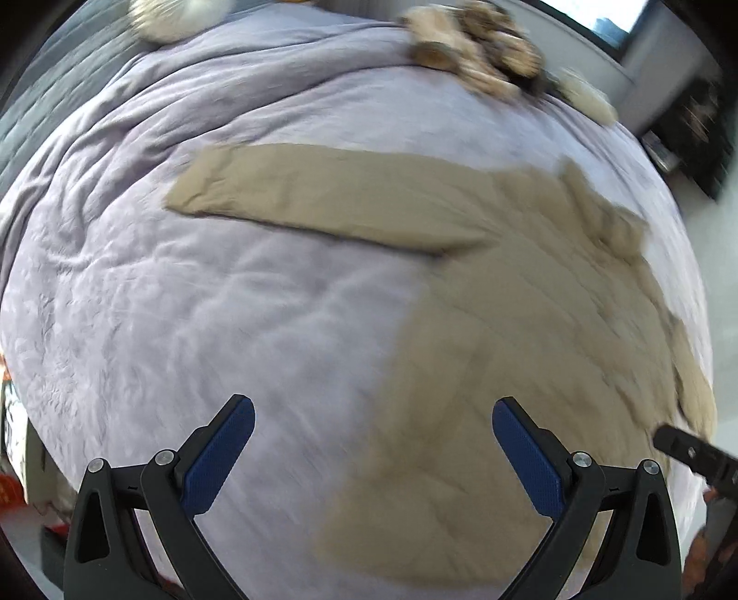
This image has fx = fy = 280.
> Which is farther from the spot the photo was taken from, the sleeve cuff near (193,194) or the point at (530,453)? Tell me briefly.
Farther: the sleeve cuff near (193,194)
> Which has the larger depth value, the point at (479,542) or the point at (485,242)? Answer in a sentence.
The point at (485,242) is the more distant one.
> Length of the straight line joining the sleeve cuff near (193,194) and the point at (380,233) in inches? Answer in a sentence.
I'd say 10.8 inches.
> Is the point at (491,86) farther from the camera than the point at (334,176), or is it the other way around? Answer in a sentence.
The point at (491,86) sits farther back.
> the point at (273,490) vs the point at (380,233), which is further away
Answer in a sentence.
That's the point at (380,233).
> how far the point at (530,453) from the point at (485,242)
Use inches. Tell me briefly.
Around 10.9 inches, point to point.
